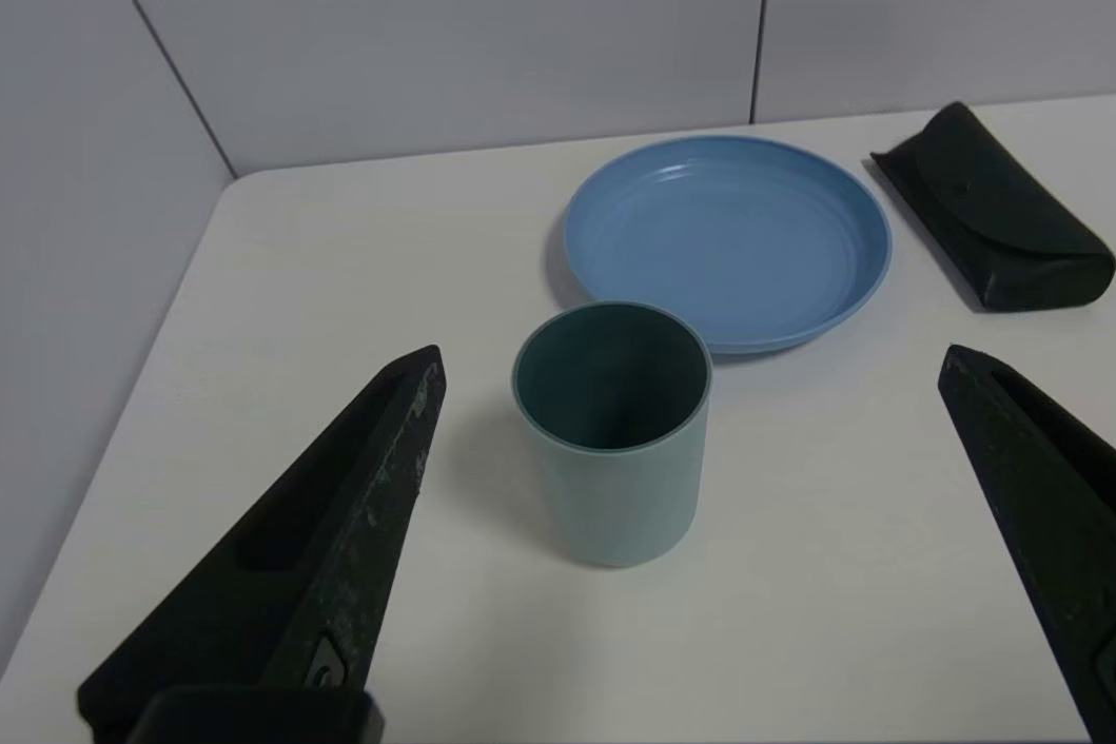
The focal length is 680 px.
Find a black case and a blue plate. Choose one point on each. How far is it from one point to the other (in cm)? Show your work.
Black case: at (990, 236), depth ≈ 39.3 cm
Blue plate: at (728, 236), depth ≈ 44.3 cm
Difference across the image ≈ 14.6 cm
Depth difference = 44.3 - 39.3 = 5.0 cm
Straight-line distance = √(difference across the image² + depth difference²) = √(14.6² + 5.0²) = 15.4 cm
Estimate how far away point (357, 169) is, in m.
0.524
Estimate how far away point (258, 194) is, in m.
0.510
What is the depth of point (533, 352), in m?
0.262
